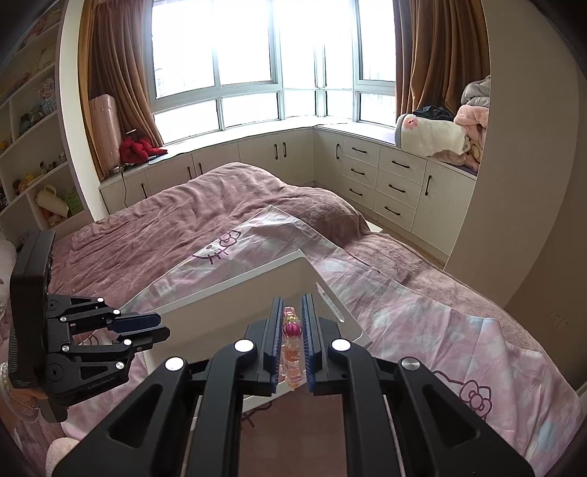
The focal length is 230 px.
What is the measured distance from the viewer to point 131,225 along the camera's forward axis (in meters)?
0.735

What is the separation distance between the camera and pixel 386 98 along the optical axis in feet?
5.469

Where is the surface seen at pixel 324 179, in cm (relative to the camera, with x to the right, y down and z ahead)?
(28.1, -57.7, 195.5)

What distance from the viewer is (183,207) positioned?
0.774 m

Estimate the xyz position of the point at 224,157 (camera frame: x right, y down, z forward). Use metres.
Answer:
(-0.508, -0.634, 1.524)

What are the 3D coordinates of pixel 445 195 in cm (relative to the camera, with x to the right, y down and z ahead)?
(86.9, -28.0, 105.3)

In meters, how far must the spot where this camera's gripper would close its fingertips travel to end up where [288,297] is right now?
0.297

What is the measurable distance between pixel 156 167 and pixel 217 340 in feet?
4.606

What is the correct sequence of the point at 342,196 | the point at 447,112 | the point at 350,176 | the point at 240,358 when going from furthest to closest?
the point at 342,196, the point at 350,176, the point at 447,112, the point at 240,358

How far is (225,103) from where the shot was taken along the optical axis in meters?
1.839

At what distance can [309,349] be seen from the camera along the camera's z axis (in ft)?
0.261

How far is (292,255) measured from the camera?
0.362 meters

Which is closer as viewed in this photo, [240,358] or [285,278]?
[240,358]

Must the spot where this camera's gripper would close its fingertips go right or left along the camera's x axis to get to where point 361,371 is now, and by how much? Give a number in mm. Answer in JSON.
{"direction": "right", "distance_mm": 21}

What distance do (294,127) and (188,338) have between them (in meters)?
1.790

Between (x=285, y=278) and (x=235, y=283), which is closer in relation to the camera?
(x=235, y=283)

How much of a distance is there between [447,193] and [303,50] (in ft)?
7.293

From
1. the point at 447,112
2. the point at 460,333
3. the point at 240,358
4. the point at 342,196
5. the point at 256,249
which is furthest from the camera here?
the point at 342,196

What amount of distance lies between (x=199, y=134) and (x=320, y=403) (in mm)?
2275

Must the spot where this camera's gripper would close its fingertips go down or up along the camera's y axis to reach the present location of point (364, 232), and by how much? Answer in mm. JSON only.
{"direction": "up", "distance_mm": 69}

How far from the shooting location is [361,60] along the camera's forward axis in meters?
1.601

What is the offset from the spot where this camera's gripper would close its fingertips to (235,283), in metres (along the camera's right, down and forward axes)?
(-0.087, 0.022, 0.194)

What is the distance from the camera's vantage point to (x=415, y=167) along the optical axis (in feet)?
3.833

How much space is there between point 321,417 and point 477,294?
0.422 m

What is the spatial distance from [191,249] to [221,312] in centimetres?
21.7

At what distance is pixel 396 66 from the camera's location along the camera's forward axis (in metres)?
1.252
